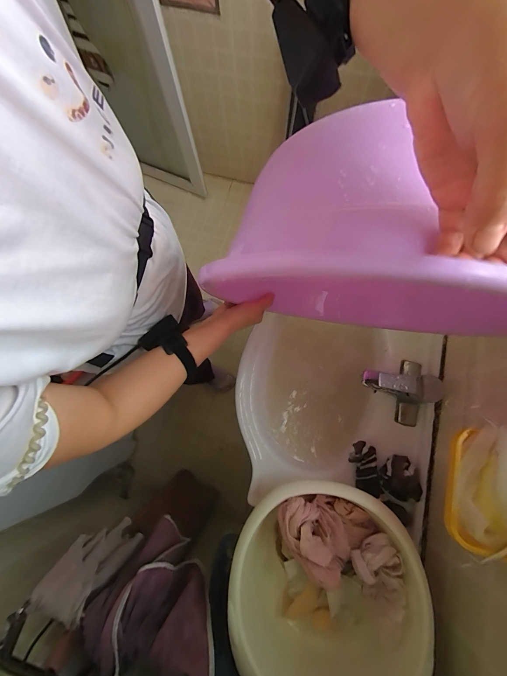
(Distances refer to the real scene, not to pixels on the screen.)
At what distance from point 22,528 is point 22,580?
0.631 feet

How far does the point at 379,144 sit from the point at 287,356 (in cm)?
44.9

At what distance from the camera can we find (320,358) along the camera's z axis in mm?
629

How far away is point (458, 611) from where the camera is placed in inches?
15.08

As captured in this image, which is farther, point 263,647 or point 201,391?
point 201,391

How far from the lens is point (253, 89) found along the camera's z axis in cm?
112.3

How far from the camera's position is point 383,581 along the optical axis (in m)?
0.430

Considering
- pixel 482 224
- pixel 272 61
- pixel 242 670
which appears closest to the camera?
pixel 482 224

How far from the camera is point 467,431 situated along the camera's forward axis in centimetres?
34.8

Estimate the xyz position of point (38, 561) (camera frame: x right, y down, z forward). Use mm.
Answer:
(-487, 504, 618)

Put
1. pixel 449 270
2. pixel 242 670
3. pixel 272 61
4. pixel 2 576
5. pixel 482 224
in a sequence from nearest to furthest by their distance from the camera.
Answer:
pixel 482 224, pixel 449 270, pixel 242 670, pixel 2 576, pixel 272 61

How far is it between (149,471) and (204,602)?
828mm

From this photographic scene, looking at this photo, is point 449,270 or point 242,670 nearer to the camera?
point 449,270

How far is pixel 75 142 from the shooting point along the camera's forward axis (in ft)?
0.703

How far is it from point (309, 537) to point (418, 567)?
160mm

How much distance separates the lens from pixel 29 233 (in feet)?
0.661

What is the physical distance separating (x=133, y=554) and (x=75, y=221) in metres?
0.620

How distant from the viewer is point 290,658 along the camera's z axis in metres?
0.407

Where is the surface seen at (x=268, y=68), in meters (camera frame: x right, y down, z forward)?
(0.056, -1.027, 1.045)

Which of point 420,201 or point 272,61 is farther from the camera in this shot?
point 272,61

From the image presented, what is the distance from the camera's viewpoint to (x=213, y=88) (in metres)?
1.168

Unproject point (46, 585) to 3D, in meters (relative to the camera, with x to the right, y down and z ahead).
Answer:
(-0.327, 0.390, 0.431)

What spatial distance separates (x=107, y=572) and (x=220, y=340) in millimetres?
456
